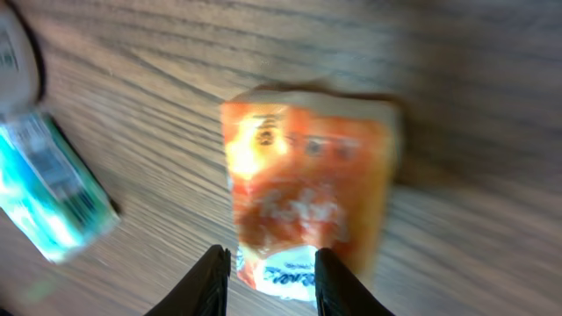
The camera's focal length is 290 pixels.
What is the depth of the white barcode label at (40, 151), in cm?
14.7
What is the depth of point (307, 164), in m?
0.09
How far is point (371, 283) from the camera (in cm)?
12.3
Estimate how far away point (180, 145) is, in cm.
13.3
